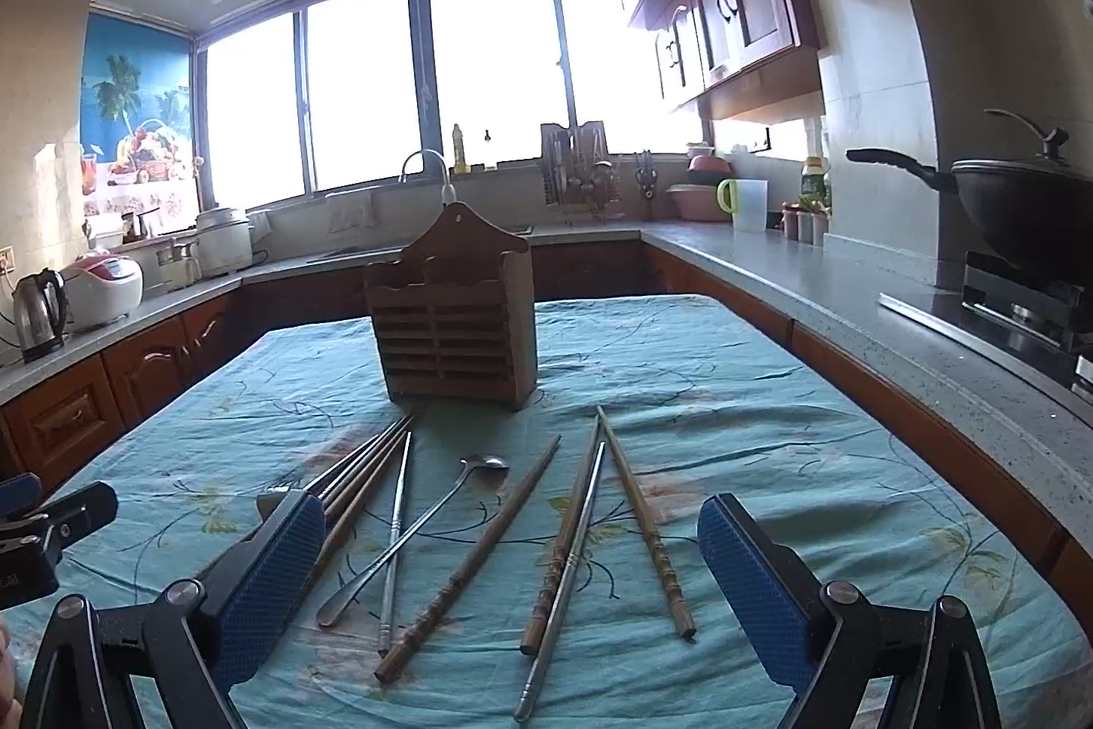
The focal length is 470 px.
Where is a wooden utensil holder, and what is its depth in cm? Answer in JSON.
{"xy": [455, 315], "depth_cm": 39.5}
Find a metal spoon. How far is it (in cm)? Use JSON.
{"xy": [434, 509], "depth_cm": 28.0}
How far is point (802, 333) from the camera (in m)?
0.479
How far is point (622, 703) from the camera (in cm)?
14.2
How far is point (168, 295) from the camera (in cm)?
141.5
